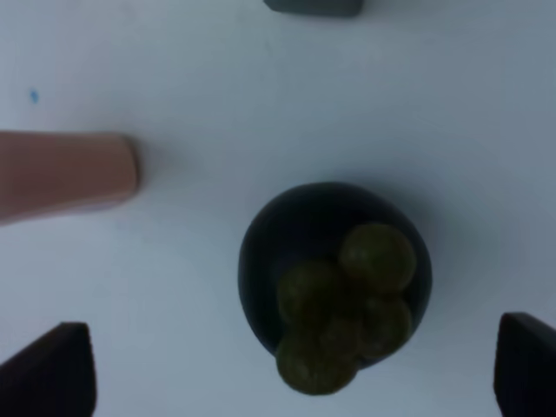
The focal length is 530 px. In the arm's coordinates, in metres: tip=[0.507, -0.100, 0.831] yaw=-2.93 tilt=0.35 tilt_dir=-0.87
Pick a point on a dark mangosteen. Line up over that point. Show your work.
Dark mangosteen: at (334, 278)
Spot straight below the gripper: (301, 313)
Offset right in the picture ≈ 0.009 m
Offset up in the picture ≈ 0.008 m
Picture right, in the arm's axes = (cos(yaw), sin(yaw)) = (cos(-2.93), sin(-2.93)) = (-0.978, -0.210)
Picture up, in the arm's axes = (-sin(yaw), cos(yaw)) = (0.210, -0.978)
Move = offset right * picture right + offset up * picture up = 0.009 * (-0.978, -0.210) + 0.008 * (0.210, -0.978) = (-0.007, -0.010) m
Goal = tip + move = (0.507, -0.100) + (-0.007, -0.010) = (0.500, -0.110) m
Length of the move = sqrt((-0.007)^2 + (-0.010)^2) = 0.012 m
Already lined up (within 0.02 m)? 0.012 < 0.02, so yes
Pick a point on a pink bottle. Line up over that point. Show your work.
Pink bottle: at (65, 174)
Spot straight below the gripper: (301, 313)
Offset right in the picture ≈ -0.076 m
Offset up in the picture ≈ 0.037 m
Picture right, in the arm's axes = (cos(yaw), sin(yaw)) = (cos(-2.93), sin(-2.93)) = (-0.978, -0.210)
Picture up, in the arm's axes = (-sin(yaw), cos(yaw)) = (0.210, -0.978)
Move = offset right * picture right + offset up * picture up = -0.076 * (-0.978, -0.210) + 0.037 * (0.210, -0.978) = (0.082, -0.020) m
Goal = tip + move = (0.507, -0.100) + (0.082, -0.020) = (0.589, -0.120) m
Length of the move = sqrt(0.082^2 + (-0.020)^2) = 0.084 m
Already lined up (within 0.02 m)? 0.084 >= 0.02, so no
